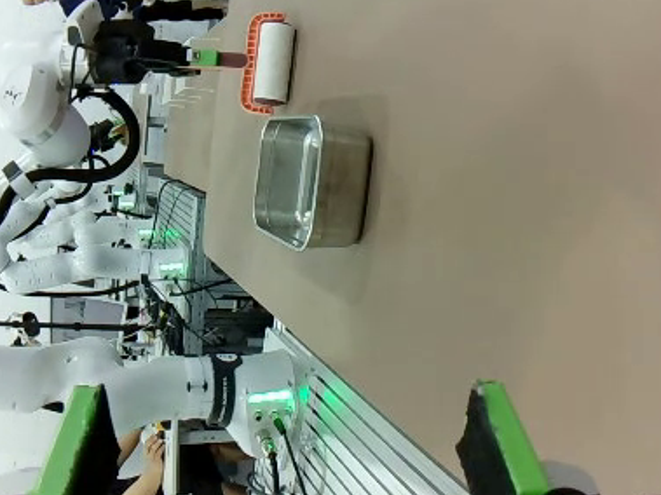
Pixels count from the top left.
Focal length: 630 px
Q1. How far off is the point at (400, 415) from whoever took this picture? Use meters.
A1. 0.506 metres

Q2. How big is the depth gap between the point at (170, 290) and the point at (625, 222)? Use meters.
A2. 1.869 metres

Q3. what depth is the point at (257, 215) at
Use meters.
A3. 0.713 metres

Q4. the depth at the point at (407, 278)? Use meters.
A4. 0.515 metres

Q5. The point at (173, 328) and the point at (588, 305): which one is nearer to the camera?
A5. The point at (588, 305)

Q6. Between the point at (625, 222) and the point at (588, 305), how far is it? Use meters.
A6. 0.052 metres

